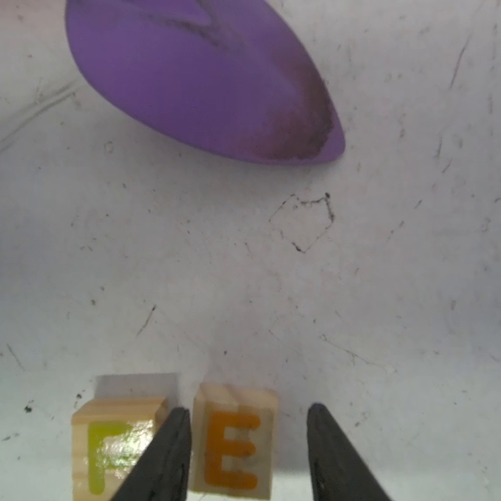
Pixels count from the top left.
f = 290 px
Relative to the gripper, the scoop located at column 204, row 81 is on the left.
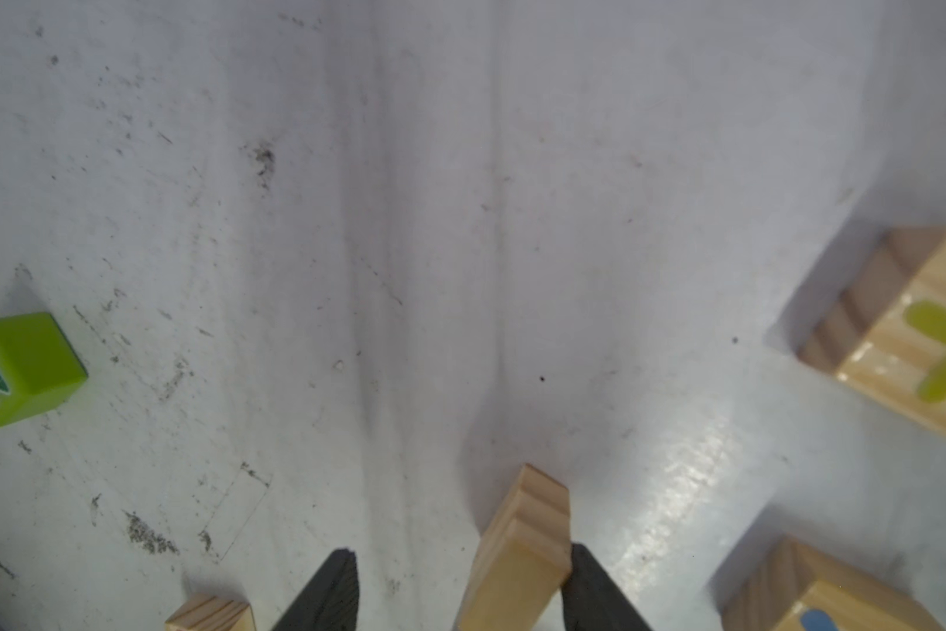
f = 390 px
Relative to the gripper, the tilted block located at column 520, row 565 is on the right.
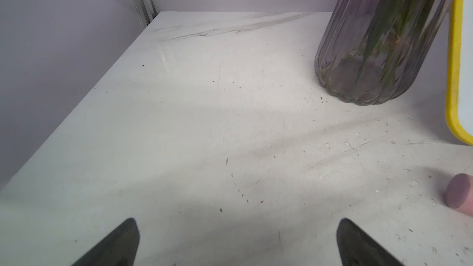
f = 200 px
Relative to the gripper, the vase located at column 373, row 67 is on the right.
